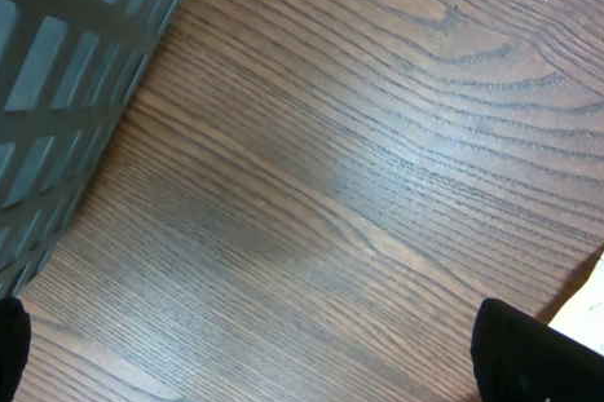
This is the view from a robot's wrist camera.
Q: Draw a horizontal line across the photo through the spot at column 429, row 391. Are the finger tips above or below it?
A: The finger tips appear above the spot at column 429, row 391 in the photo.
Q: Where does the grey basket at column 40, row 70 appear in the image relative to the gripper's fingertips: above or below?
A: In the image, the grey basket at column 40, row 70 is above the gripper's fingertips.
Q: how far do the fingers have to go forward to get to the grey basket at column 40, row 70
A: I'd say 5 cm.
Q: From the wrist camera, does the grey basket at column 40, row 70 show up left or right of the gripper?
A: Left, I think.
